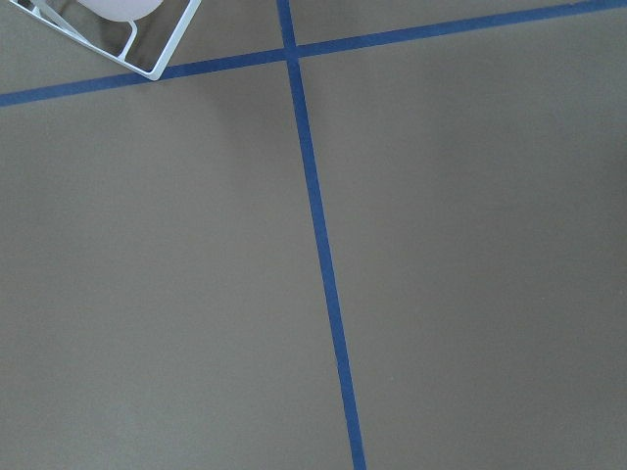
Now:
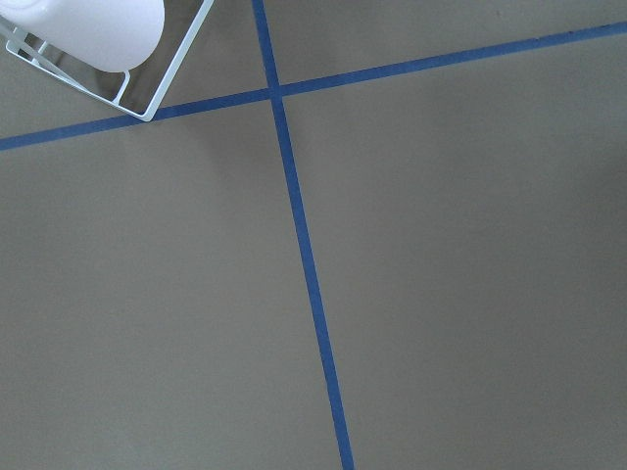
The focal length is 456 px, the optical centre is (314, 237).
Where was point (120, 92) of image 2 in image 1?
[126, 47]
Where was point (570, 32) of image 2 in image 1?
out of view
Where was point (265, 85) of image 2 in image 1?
[281, 45]
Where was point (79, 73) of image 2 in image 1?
[83, 26]
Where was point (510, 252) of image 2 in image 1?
[532, 230]
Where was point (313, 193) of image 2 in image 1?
[329, 162]
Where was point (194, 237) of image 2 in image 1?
[202, 205]
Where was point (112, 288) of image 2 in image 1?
[115, 255]
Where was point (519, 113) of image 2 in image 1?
[549, 84]
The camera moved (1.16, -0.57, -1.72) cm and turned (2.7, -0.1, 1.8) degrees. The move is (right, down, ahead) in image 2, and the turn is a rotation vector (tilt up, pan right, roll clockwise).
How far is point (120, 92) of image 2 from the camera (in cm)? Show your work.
In image 1: (126, 47)
Lens distortion: small
Without the rotation = (126, 47) rotated by (-2.7, 0.1, -1.8) degrees = (125, 78)
Shift in y = 78 - 92 = -14 px
Pixels from centre = 78 - 237 = -159 px
Depth = (focal length · move down - pixels from centre · move ahead) / shift = (456 · (-0.57) - (-159) · (-1.72)) / (-14) = (-259.92 - 273.48) / (-14) = -533.4 / (-14) = 38.1 cm
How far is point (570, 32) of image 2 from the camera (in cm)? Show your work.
In image 1: out of view, so can't triangulate
Estimated depth ≈ 40.0 cm
